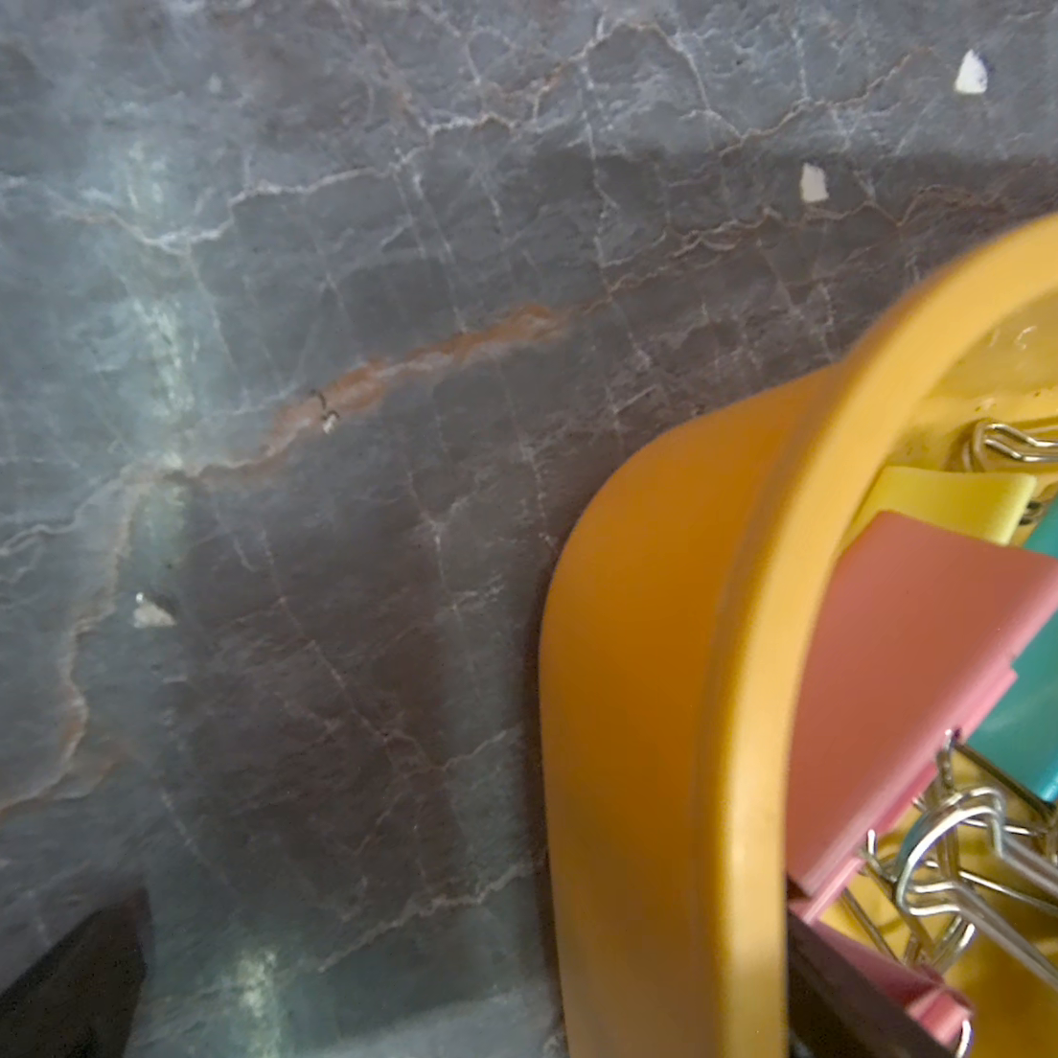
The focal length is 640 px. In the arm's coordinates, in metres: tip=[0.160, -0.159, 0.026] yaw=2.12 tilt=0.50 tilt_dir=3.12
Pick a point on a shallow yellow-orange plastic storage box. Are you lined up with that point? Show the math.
Shallow yellow-orange plastic storage box: at (747, 698)
Spot straight below the gripper: (405, 864)
Gap right in the image ≈ 0.013 m
Gap up in the image ≈ 0.042 m
Image right, in the arm's axes = (cos(yaw), sin(yaw)) = (cos(2.12), sin(2.12)) = (-0.522, 0.853)
Image up, in the arm's axes = (-sin(yaw), cos(yaw)) = (-0.853, -0.522)
Move = gap right · image right + gap up · image up = 0.013 · (-0.522, 0.853) + 0.042 · (-0.853, -0.522) = (-0.043, -0.011) m
Goal = tip + move = (0.160, -0.159) + (-0.043, -0.011) = (0.117, -0.170) m
Distance to move = √((-0.043)² + (-0.011)²) = 0.044 m
Lined up (within 0.02 m)? 0.044 ≥ 0.02, so no
